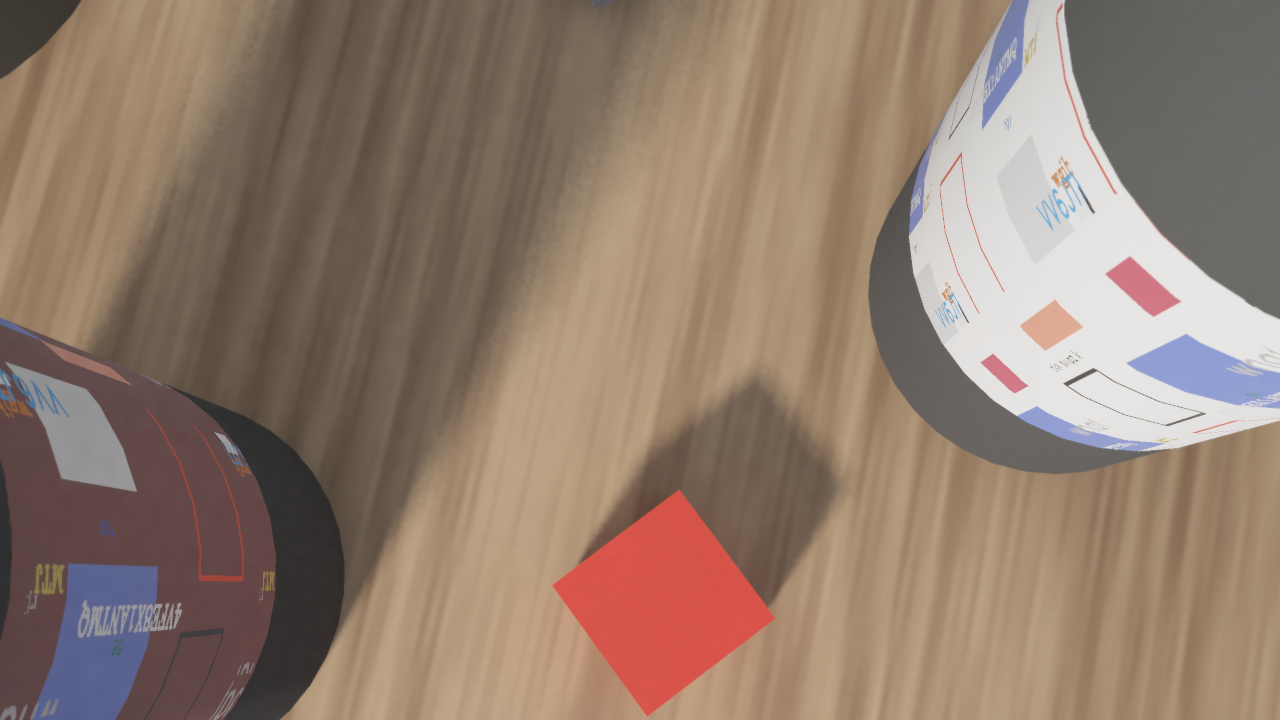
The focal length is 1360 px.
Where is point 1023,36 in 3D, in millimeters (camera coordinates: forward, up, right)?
(130, 31, 37)

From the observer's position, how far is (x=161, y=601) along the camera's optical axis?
0.143 m

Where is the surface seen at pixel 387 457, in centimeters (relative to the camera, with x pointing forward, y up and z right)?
(22.7, -1.6, -4.2)

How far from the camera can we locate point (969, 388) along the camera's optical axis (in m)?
0.191

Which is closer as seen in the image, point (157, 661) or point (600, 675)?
point (157, 661)

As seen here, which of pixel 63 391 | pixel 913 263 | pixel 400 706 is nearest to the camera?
pixel 63 391

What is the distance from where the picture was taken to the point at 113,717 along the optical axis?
138mm

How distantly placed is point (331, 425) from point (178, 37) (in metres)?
0.075

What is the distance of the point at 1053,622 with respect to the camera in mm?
220

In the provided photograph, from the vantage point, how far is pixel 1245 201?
0.099m

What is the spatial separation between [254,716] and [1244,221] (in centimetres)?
15.3

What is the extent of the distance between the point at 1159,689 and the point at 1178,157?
140 mm

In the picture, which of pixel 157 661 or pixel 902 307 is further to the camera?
pixel 902 307

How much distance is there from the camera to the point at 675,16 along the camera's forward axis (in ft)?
0.781

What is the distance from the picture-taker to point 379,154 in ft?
0.772

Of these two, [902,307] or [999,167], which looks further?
[902,307]

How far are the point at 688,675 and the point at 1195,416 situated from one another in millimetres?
82

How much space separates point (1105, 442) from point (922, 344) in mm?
30

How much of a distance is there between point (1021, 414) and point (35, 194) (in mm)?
168

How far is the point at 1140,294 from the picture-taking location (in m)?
0.124

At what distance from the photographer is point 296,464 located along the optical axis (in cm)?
21.8

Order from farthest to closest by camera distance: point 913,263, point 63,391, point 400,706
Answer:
point 400,706
point 913,263
point 63,391

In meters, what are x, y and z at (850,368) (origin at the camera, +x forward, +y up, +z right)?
(0.227, -0.001, 0.035)
